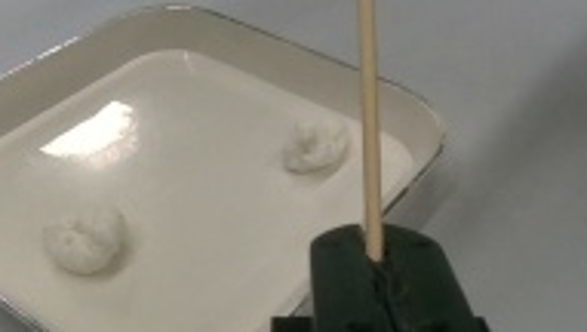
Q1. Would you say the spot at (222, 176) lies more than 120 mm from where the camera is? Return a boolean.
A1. True

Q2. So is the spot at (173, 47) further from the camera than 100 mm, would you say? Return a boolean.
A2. True

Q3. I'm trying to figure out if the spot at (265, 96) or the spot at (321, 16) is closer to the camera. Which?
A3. The spot at (265, 96), it seems.

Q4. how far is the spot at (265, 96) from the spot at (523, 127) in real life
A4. Around 103 mm.

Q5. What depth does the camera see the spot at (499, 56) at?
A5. Roughly 305 mm.

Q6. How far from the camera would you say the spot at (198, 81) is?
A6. The spot at (198, 81) sits about 282 mm away.

